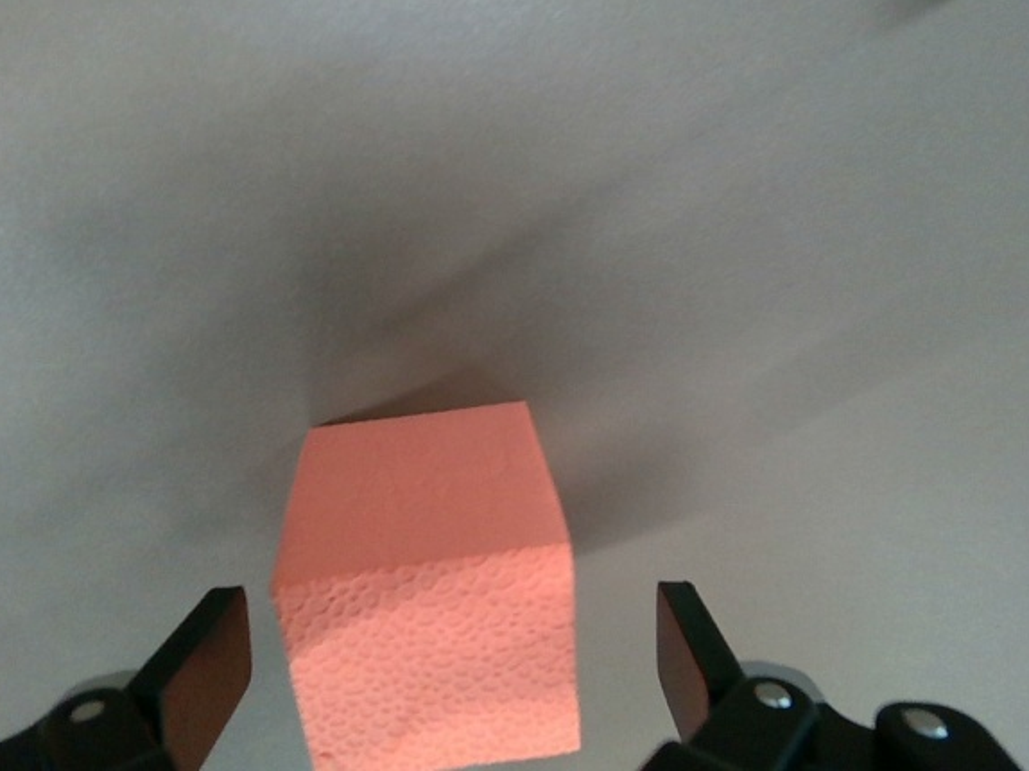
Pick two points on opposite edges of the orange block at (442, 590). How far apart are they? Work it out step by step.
Actual size ≈ 5.5 cm
Edges: (278, 611), (572, 574)
Size in pixels = √((572 − 278)² + (611 − 574)²) = 296 px
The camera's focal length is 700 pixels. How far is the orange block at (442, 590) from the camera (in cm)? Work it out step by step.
Distance = focal length × actual size ÷ size in pixels = 700 × 5.5 ÷ 296 = 13.0 cm
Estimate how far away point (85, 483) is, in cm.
18.5
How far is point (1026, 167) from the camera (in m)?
0.176
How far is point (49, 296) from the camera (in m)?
0.165
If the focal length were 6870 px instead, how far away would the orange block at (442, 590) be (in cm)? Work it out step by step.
Distance = focal length × actual size ÷ size in pixels = 6870 × 5.5 ÷ 296 = 127.7 cm
